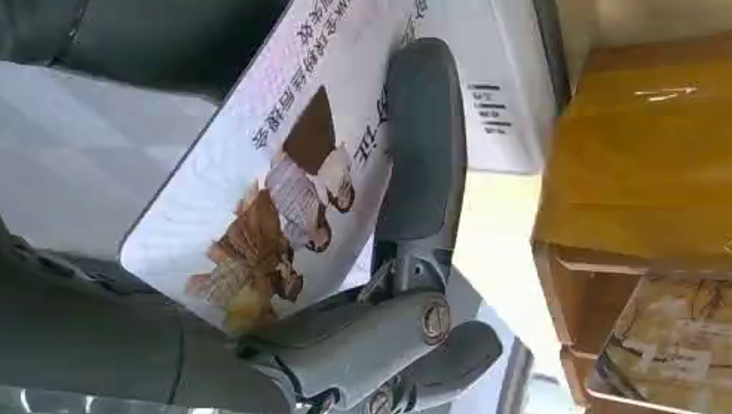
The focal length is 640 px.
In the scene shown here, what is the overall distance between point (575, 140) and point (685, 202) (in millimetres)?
35

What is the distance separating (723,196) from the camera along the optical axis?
137 mm

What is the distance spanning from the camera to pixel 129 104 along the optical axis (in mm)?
2258

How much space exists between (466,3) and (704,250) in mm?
75

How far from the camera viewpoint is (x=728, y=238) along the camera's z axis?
0.13 metres

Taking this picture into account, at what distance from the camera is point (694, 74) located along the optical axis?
15.8 centimetres

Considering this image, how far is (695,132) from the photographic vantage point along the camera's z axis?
0.15m

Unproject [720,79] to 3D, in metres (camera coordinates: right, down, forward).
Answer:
(0.088, -0.031, 0.153)

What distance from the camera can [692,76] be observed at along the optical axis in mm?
158

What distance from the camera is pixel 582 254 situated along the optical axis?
0.492 feet

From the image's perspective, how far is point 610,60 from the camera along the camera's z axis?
6.92 inches

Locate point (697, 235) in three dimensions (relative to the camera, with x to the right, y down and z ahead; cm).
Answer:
(7.1, 0.6, 13.6)

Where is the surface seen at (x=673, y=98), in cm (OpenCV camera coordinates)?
(7.8, -2.7, 15.7)

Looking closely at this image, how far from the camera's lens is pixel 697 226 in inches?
5.39
